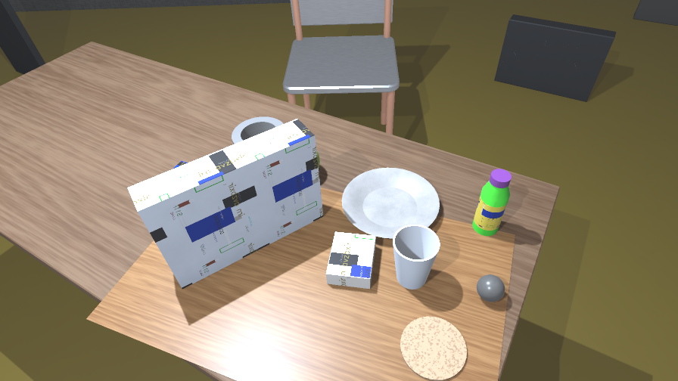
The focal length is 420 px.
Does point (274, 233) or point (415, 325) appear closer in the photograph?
point (415, 325)

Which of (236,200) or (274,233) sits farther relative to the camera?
(274,233)

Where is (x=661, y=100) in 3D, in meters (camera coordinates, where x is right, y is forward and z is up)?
(1.674, 2.176, 0.469)

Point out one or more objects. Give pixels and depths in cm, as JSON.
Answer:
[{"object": "bottle", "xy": [492, 203], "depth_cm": 66.2}, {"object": "cup", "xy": [414, 248], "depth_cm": 65.5}, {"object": "ball", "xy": [490, 288], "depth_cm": 60.6}, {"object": "plate", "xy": [390, 201], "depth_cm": 77.8}]

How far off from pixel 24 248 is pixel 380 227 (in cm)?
63.4

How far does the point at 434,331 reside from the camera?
597 millimetres

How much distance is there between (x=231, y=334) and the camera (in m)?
0.612

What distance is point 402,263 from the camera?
1.975ft

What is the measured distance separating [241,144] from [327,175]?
10.01 inches

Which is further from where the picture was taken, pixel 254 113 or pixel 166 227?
pixel 254 113

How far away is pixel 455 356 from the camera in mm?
571

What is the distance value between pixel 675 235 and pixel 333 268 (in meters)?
1.569

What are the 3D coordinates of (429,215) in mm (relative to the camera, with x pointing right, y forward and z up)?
(158, 734, -44)

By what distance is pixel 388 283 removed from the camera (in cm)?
66.0

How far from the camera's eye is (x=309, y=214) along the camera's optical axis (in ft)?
2.421

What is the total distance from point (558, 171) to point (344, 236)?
1498 millimetres

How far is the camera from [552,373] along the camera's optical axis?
1241 millimetres

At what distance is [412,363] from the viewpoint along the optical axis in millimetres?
567
